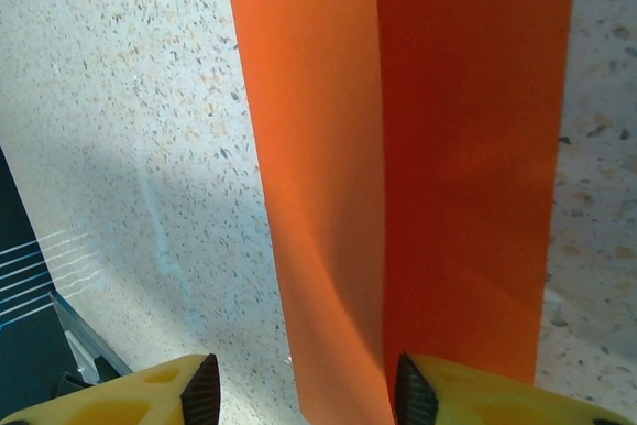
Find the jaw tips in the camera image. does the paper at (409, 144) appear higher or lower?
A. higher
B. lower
A
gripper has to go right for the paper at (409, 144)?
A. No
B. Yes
B
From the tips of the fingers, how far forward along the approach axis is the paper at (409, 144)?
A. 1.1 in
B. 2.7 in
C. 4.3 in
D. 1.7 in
A
